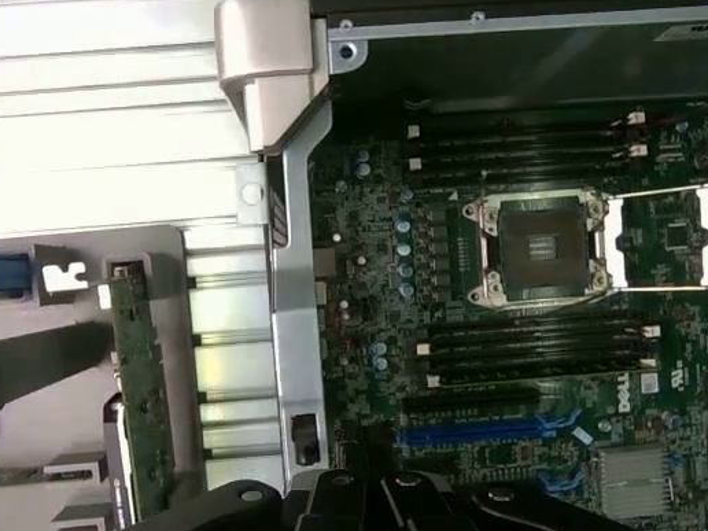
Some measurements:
I want to know how far the thin green-brown card at (x=143, y=394) is from the camera. Reply in plain English.

Along the camera's viewing axis, the thin green-brown card at (x=143, y=394) is 0.306 meters out.

Find the depth of the spot at pixel (x=15, y=63). Reply in plain English.

The camera depth at the spot at pixel (x=15, y=63) is 0.360 meters.

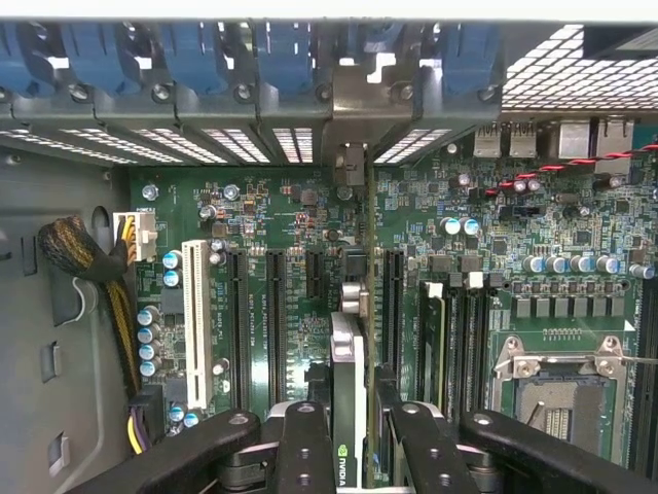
I want to know how far the gpu at (x=349, y=402) is from the camera. Reply in plain English.

Along the camera's viewing axis, the gpu at (x=349, y=402) is 0.146 meters out.

Find the depth of the spot at pixel (x=601, y=50). Reply in plain English.

The camera depth at the spot at pixel (x=601, y=50) is 0.083 meters.

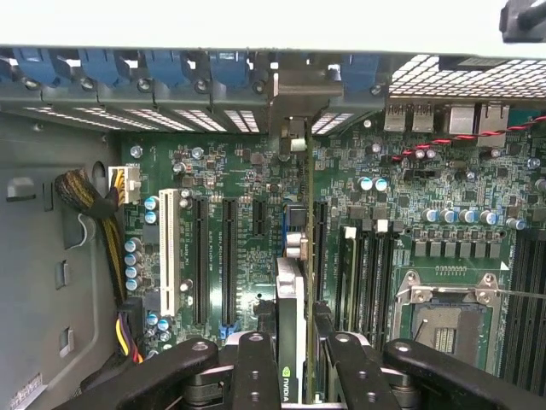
I want to know how far the gpu at (x=291, y=294) is from the camera. Reply in plain English.

Along the camera's viewing axis, the gpu at (x=291, y=294) is 0.136 meters out.

Find the depth of the spot at pixel (x=490, y=386). Reply in plain English.

The camera depth at the spot at pixel (x=490, y=386) is 0.080 meters.

